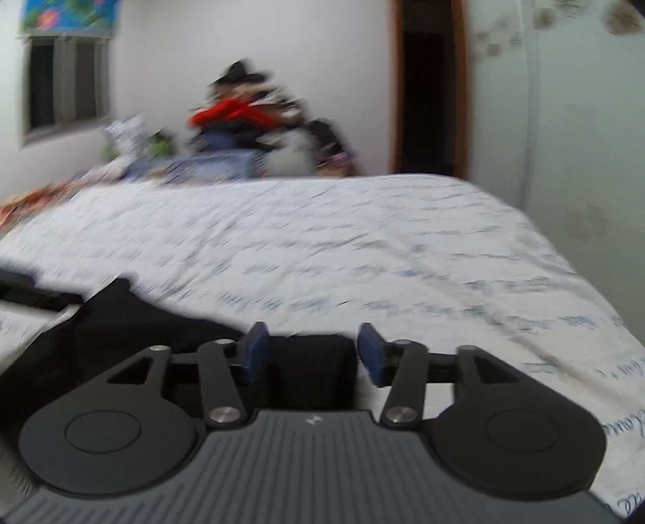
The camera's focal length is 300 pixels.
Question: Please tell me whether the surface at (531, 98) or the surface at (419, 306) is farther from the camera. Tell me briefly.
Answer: The surface at (531, 98).

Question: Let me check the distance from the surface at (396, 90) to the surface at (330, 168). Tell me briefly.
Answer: Close to 0.97 m.

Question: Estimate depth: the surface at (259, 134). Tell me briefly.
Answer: Roughly 2.16 m from the viewpoint.

